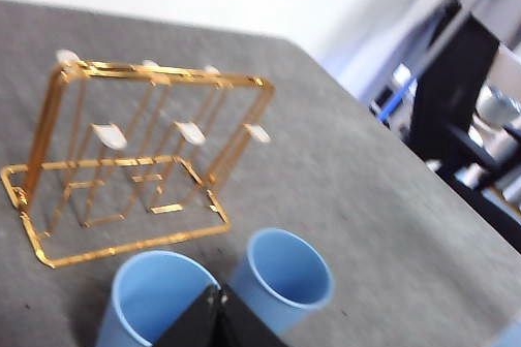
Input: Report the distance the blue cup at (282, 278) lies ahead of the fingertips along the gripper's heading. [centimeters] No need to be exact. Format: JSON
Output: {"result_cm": 28}
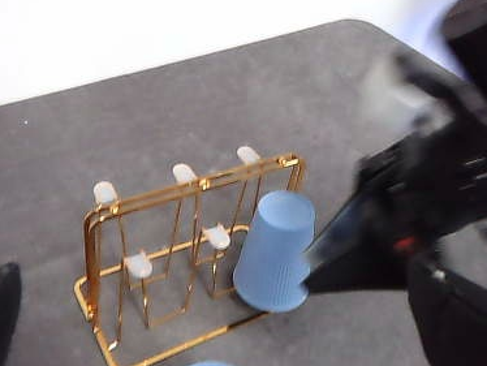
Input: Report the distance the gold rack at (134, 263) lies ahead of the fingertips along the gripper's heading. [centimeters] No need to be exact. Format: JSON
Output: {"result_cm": 33}
